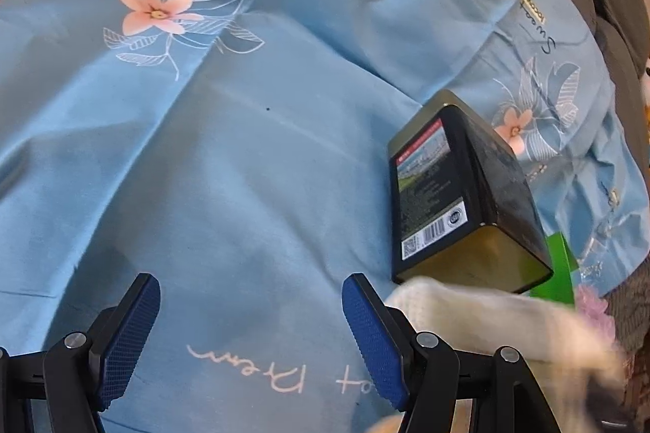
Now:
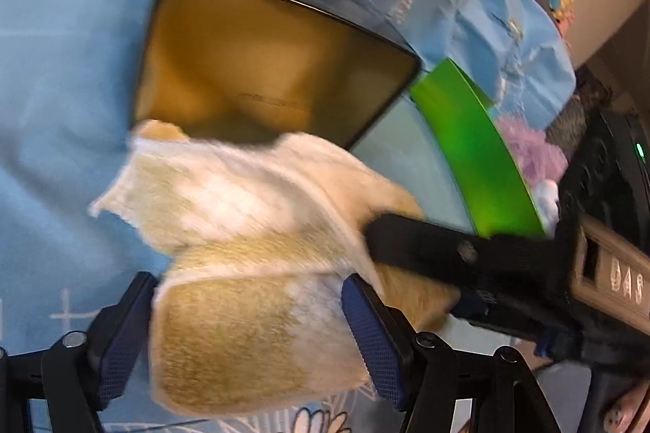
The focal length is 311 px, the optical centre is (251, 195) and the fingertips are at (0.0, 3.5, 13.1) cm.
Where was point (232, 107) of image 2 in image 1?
[448, 265]
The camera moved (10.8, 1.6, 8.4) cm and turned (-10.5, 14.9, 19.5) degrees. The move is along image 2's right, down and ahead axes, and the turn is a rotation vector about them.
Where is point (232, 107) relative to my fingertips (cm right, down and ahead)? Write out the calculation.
In image 1: (448, 265)
Lens distortion: too large to triangulate
Depth: about 13.0 cm
Right of the camera = (x - centre x) * depth / focal length = (232 - 251) * 13.0 / 311 = -0.8 cm
Down from the camera = (y - centre y) * depth / focal length = (107 - 195) * 13.0 / 311 = -3.7 cm
From the fingertips = (right, down, depth) - fingertips = (-0.8, -3.7, 13.0) - (0.0, 3.5, 13.1) = (-0.8, -7.2, -0.1) cm
Is that point where the fingertips would close? no
